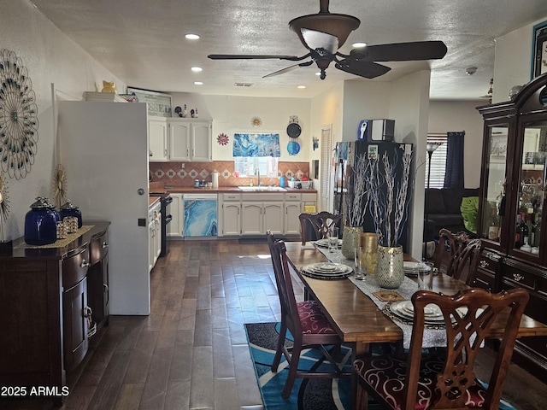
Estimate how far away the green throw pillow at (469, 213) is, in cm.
452.7
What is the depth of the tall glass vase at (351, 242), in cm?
323.2
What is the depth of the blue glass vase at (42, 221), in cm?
295.7
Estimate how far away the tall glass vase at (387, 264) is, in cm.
258.4
